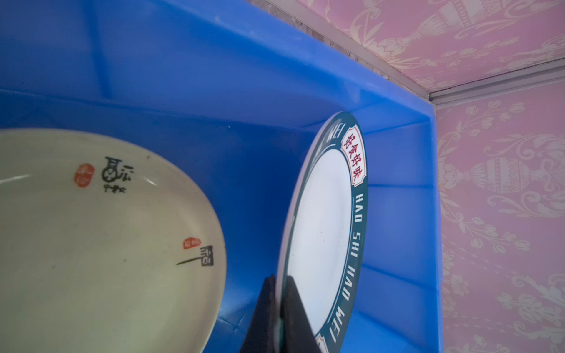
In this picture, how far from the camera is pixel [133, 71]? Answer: Roughly 85mm.
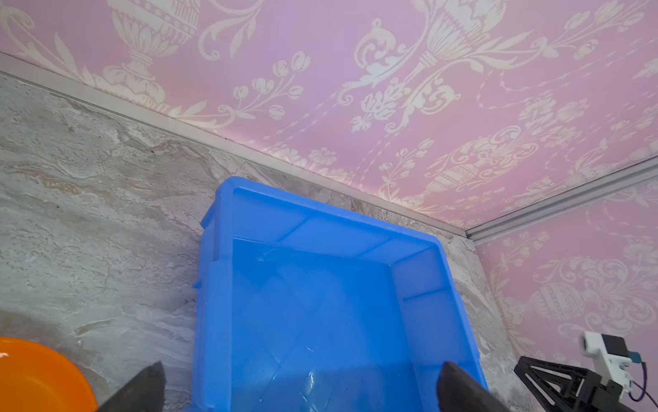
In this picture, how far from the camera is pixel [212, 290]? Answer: Roughly 192mm.
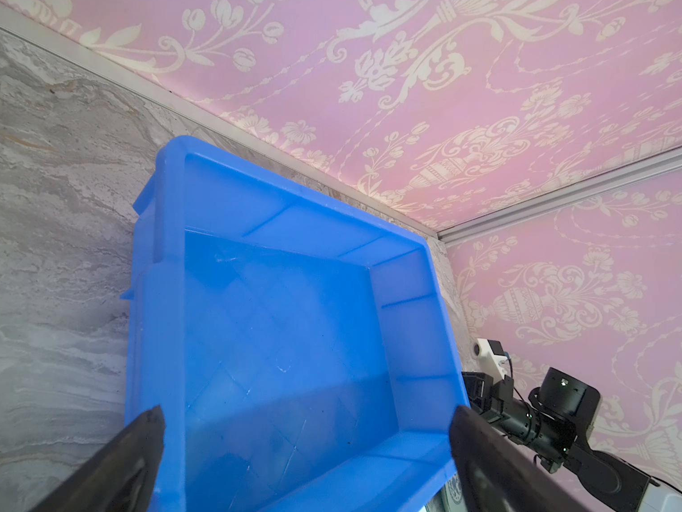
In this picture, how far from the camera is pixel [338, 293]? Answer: Roughly 395mm.
